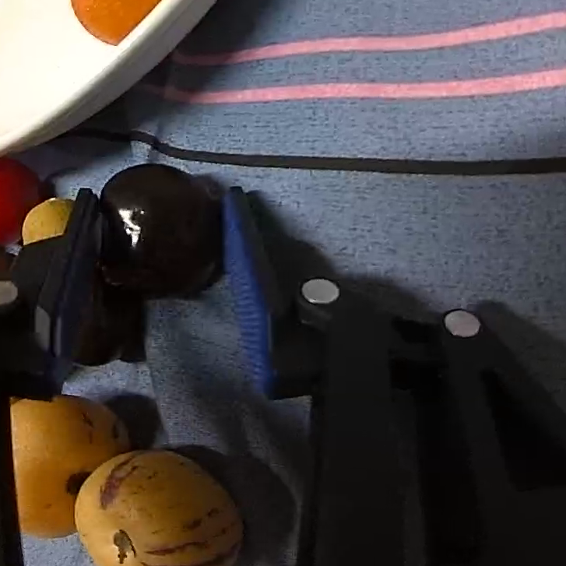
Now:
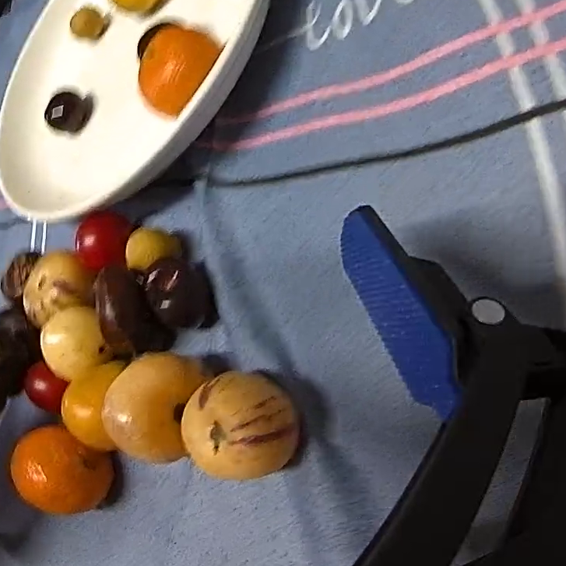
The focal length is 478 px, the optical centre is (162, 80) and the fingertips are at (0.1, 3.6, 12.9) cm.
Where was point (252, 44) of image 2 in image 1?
out of view
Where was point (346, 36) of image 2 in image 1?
out of view
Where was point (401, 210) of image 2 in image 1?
[450, 255]
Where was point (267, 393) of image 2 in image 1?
[205, 504]
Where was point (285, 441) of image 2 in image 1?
out of view
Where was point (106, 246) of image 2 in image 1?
[0, 211]
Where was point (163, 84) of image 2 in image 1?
out of view
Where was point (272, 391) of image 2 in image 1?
[212, 501]
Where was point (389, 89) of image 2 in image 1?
[451, 59]
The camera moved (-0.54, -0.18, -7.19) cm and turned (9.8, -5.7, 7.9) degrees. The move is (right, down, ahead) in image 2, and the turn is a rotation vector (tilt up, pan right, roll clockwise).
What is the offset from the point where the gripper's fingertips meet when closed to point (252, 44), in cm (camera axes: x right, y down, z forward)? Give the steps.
Match in image 1: out of view, so can't triangulate
Depth by eye ≈ 21.6 cm
Right of the camera = (x - centre x) · depth / focal length = (252 - 162) · 21.6 / 478 = 4.1 cm
Down from the camera = (y - centre y) · depth / focal length = (44 - 80) · 21.6 / 478 = -1.6 cm
Offset = (right, down, depth) - fingertips = (4.1, -1.6, 21.6) - (0.1, 3.6, 12.9) = (4.0, -5.2, 8.7) cm
Between the fingers? no
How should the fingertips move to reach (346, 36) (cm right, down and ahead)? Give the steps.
Match in image 1: out of view, so can't triangulate
Depth by eye ≈ 19.4 cm
Right of the camera ≈ 7.9 cm
Down from the camera ≈ -1.9 cm
Offset = (right, down, depth) - fingertips = (7.9, -1.9, 19.4) - (0.1, 3.6, 12.9) = (7.8, -5.5, 6.5) cm
Between the fingers? no
